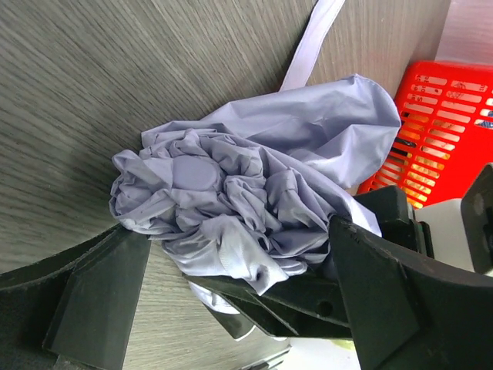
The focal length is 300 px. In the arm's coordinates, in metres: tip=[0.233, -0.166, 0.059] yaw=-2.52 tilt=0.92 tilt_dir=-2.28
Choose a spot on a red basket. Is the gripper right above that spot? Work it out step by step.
Red basket: pixel (439, 131)
Going straight down, the gripper lands at: (176, 186)
Error right in the picture ≈ 0.423 m
Error up in the picture ≈ -0.115 m, after correcting for the viewing angle (in raw pixels, the point is above the landing spot)
Picture right, in the arm's axes = (cos(yaw), sin(yaw)) = (cos(-2.52), sin(-2.52)) = (-0.813, -0.582)
Picture up, in the arm's axes = (-sin(yaw), cos(yaw)) = (0.582, -0.813)
Move = error right · picture right + error up · picture up = 0.423 · (-0.813, -0.582) + (-0.115) · (0.582, -0.813) = (-0.411, -0.153) m
Goal = tip + move = (0.233, -0.166) + (-0.411, -0.153) = (-0.178, -0.319) m
Length of the move = √((-0.411)² + (-0.153)²) = 0.439 m
Lined up (within 0.02 m)? 0.439 ≥ 0.02, so no
